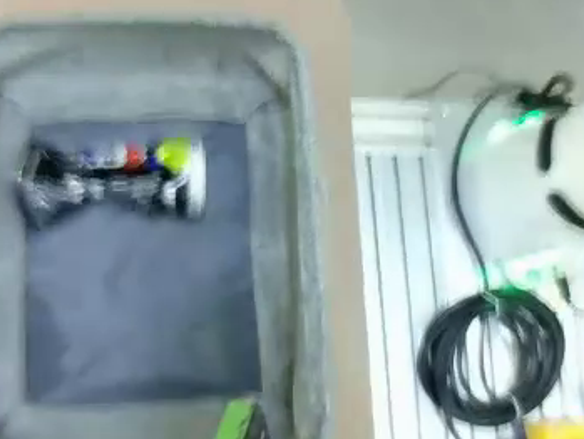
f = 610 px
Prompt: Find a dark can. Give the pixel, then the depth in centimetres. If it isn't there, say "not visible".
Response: (116,176), 38.2 cm

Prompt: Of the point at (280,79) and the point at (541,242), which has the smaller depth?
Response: The point at (280,79)

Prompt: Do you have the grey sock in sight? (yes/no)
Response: No

